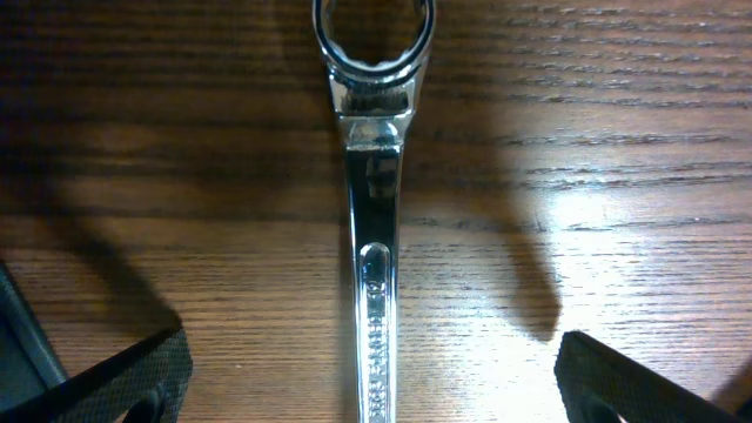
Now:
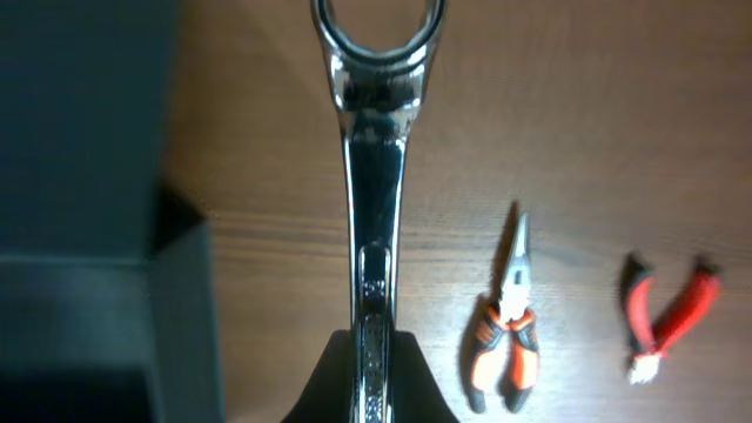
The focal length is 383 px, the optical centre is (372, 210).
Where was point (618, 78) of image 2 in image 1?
out of view
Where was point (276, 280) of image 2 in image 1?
[213, 303]
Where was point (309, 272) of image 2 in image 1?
[305, 277]
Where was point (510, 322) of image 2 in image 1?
out of view
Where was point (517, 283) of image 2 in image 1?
out of view
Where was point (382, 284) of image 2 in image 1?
moved
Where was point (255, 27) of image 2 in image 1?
out of view
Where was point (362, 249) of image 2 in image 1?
moved
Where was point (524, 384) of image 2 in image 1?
out of view
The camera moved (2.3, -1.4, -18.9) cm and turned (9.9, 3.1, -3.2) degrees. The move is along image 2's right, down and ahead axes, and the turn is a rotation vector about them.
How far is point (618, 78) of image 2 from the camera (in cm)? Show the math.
Match in image 1: out of view, so can't triangulate
Depth ≈ 24.8 cm
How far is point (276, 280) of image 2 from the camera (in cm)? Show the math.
Match in image 1: (213, 303)
Lens distortion: small
With the camera's turn undone = (213, 303) rotated by (-9.9, -3.1, 3.2) degrees = (170, 370)
Parallax in x = 170 - 276 = -106 px
Pixels from centre = 170 - 372 = -202 px
Depth = (focal length · move right - pixels from centre · move ahead) / parallax = (383 · 2.3 - (-202) · (-18.9)) / (-106) = (880.9 - 3817.8) / (-106) = -2936.9 / (-106) = 27.7 cm
